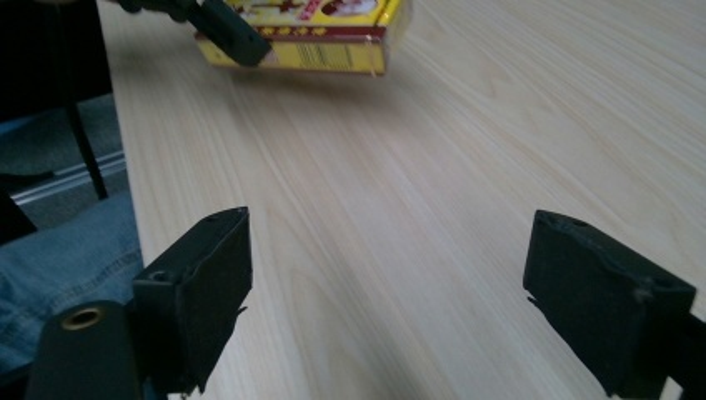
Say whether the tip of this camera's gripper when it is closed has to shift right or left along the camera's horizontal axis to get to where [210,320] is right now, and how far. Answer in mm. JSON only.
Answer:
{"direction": "left", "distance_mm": 38}

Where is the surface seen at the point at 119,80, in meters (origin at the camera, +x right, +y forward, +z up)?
(-0.187, 0.288, 0.095)

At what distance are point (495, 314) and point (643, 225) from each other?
0.095 metres

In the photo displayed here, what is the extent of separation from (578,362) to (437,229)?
0.083 meters

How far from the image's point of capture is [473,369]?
151 mm

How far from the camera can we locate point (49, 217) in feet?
3.373

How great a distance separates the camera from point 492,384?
14.7 cm

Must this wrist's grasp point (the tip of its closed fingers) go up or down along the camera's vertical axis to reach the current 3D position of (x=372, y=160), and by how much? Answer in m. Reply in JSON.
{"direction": "up", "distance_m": 0.030}

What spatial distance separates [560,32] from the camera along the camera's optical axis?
11.33 inches

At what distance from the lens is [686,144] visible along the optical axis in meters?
0.214

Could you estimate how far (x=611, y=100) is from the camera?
0.782 ft

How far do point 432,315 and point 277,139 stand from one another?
0.145 m

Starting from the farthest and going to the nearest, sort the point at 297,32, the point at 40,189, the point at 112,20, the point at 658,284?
the point at 40,189 → the point at 112,20 → the point at 297,32 → the point at 658,284

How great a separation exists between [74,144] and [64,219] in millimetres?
310

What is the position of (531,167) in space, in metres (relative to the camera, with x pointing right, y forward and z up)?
(0.105, 0.210, 0.019)

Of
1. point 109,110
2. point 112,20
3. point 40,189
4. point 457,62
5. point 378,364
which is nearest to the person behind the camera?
point 378,364

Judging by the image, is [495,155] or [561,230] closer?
[561,230]

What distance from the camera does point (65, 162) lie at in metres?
1.145

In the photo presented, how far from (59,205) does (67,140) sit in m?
0.279

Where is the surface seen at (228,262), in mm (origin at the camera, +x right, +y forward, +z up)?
(-28, 81, -14)

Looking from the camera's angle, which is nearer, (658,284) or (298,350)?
(658,284)

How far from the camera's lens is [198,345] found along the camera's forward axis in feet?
0.225

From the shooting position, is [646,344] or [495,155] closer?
[646,344]

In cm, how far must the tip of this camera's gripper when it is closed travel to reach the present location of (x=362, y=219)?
8.5

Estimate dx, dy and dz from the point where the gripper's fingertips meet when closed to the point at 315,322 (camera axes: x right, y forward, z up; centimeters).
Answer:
(-2.6, 5.4, -5.0)

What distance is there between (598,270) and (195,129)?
0.801 feet

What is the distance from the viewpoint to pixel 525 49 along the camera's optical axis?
0.277m
